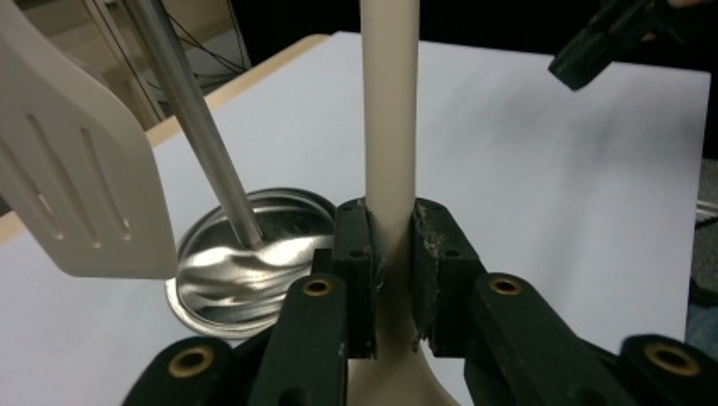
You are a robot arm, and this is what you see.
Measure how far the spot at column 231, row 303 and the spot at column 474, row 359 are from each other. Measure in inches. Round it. About 9 in.
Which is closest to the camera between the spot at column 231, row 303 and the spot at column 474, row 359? The spot at column 474, row 359, it seems.
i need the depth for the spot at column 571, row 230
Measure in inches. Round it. The spot at column 571, row 230 sits about 11 in away.
